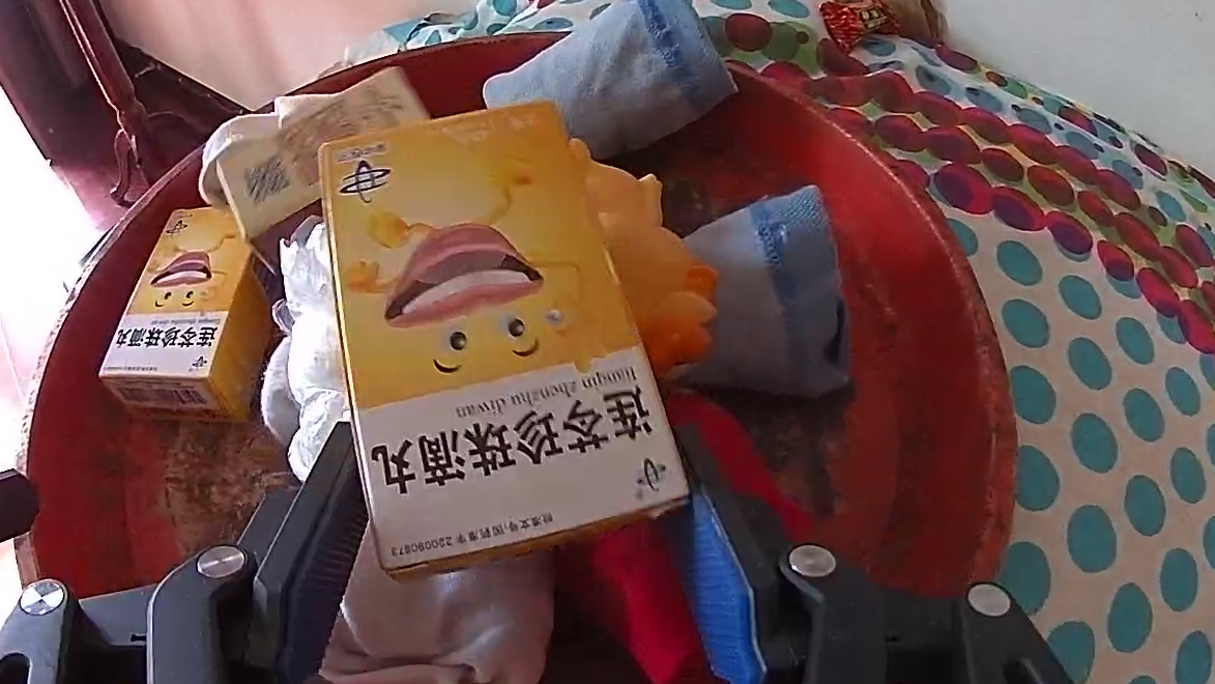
Query: width of the yellow box at (x=501, y=382), in millimeters? Roughly is fine.
Result: 48 millimetres
